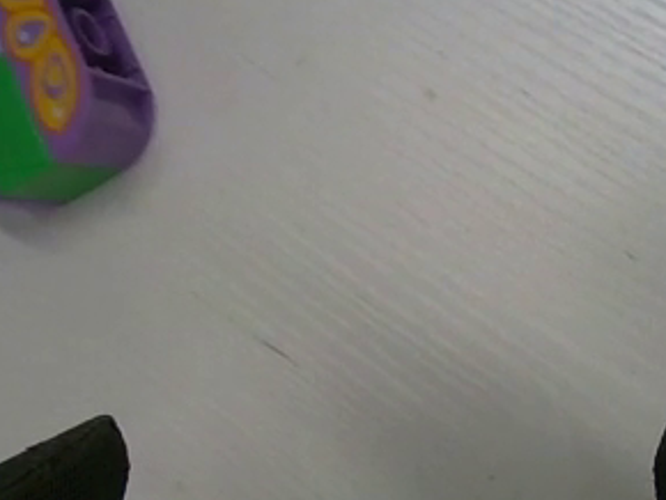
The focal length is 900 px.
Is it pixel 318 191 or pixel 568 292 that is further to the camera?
pixel 318 191

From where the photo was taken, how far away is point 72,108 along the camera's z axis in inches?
9.32

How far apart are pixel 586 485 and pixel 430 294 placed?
6.5 centimetres

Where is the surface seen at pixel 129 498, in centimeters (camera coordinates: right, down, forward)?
(-6.1, 7.5, 27.0)

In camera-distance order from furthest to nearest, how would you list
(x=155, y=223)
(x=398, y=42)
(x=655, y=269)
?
(x=155, y=223), (x=398, y=42), (x=655, y=269)

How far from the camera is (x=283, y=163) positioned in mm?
252

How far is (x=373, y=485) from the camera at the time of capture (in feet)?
0.803

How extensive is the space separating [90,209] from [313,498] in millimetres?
106

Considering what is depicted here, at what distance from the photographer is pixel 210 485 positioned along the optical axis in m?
0.261

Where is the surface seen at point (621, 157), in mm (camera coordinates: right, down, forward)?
(72, -23, 222)

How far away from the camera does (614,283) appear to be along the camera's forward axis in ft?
0.731

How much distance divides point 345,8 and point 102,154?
7.6 cm

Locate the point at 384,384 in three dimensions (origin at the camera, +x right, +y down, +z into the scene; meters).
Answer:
(0.014, 0.037, 0.243)

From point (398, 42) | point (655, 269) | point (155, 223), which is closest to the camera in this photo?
point (655, 269)

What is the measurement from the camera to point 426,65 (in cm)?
23.8

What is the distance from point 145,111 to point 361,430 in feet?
0.351

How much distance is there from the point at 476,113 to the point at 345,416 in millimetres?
89

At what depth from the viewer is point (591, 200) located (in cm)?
22.4

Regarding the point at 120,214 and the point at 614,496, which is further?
the point at 120,214

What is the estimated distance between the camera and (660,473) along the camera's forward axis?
138 millimetres

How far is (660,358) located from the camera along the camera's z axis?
8.62 inches
